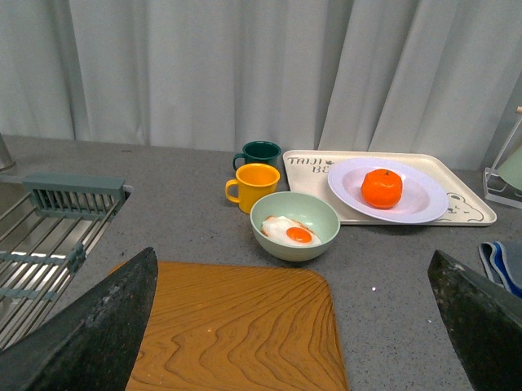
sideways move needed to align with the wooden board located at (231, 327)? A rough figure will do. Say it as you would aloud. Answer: Left by forty-three millimetres
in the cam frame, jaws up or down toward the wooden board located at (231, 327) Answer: Down
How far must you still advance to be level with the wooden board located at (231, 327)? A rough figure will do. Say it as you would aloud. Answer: One hundred seventy millimetres
